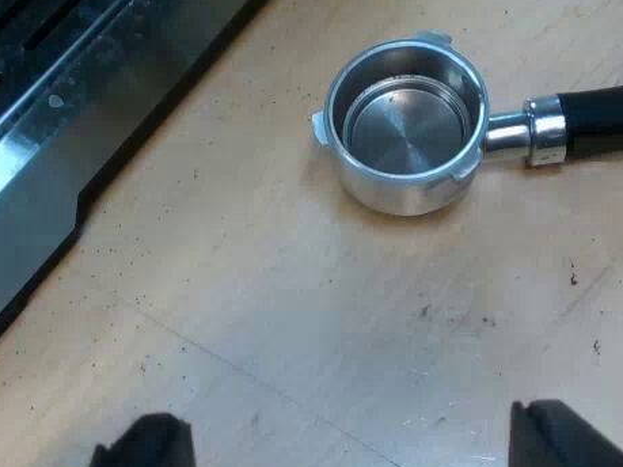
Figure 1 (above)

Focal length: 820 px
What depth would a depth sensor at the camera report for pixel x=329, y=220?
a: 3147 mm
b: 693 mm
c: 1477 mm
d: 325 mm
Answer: d
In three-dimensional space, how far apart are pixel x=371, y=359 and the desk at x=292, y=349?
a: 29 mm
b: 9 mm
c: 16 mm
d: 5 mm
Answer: a
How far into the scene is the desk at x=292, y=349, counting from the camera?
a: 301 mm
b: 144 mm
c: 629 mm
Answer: a
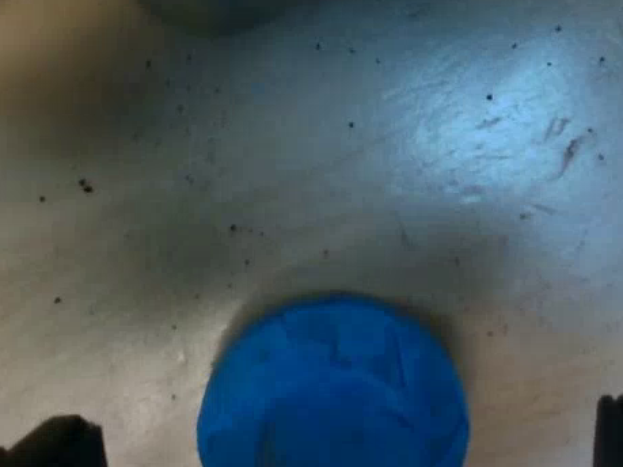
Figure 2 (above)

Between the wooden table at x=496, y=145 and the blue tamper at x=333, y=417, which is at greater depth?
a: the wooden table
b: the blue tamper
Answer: a
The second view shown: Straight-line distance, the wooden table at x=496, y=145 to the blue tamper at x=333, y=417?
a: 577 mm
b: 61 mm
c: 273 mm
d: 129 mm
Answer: b
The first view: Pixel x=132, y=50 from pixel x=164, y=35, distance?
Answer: 15 mm.
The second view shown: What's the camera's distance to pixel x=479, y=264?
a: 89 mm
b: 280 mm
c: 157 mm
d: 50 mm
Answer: c
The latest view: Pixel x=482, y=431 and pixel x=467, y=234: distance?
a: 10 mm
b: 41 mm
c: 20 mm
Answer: b
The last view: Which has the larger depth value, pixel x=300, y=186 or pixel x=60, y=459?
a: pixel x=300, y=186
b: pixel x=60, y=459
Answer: a
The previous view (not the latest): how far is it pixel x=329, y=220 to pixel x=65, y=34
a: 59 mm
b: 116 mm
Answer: b
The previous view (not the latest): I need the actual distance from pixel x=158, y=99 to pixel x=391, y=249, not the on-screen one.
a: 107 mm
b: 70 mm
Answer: a
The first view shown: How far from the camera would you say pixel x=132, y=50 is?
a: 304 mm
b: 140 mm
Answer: a
